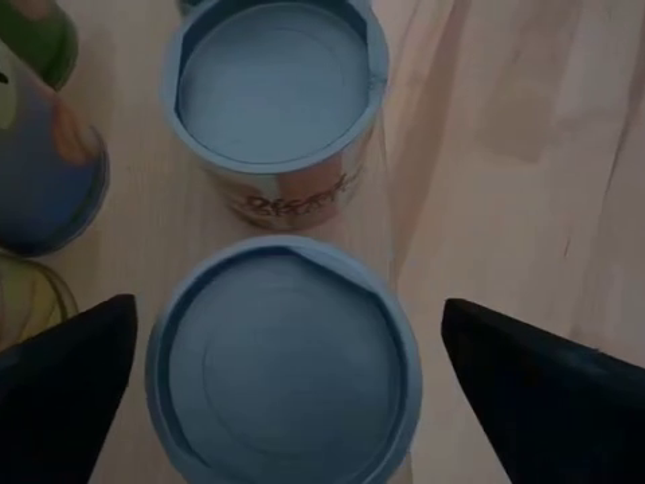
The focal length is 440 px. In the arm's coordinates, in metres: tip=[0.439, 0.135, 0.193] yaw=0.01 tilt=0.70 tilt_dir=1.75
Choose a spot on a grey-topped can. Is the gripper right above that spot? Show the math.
Grey-topped can: pixel (285, 356)
Going straight down, the gripper lands at: (301, 322)
Offset right in the image ≈ -0.003 m
Offset up in the image ≈ -0.009 m
Image right, in the arm's axes = (cos(yaw), sin(yaw)) = (cos(0.01), sin(0.01)) = (1.000, 0.010)
Image up, in the arm's axes = (-sin(yaw), cos(yaw)) = (-0.010, 1.000)
Move = offset right * image right + offset up * image up = -0.003 * (1.000, 0.010) + (-0.009) * (-0.010, 1.000) = (-0.003, -0.009) m
Target = tip + move = (0.439, 0.135) + (-0.003, -0.009) = (0.436, 0.126) m
Distance to move = sqrt((-0.003)^2 + (-0.009)^2) = 0.009 m
Lined up (within 0.02 m)? 0.009 < 0.02, so yes
